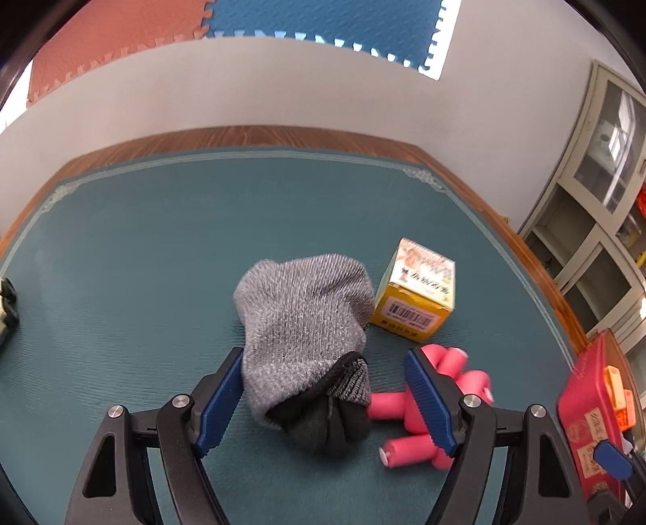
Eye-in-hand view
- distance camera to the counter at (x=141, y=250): 17.7 cm
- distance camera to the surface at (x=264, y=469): 10.1 cm
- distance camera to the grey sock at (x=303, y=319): 11.0 cm
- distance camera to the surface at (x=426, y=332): 15.4 cm
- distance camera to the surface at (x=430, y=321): 14.7 cm
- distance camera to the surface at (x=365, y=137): 53.5 cm
